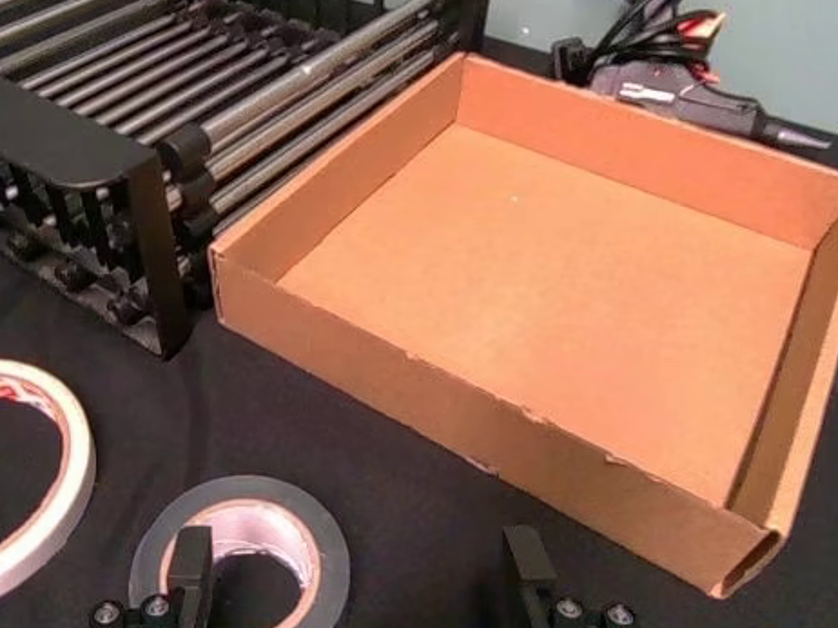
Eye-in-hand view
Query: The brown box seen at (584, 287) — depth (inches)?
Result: The depth is 12in.
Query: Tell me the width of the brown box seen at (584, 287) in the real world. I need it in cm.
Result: 20cm or so.
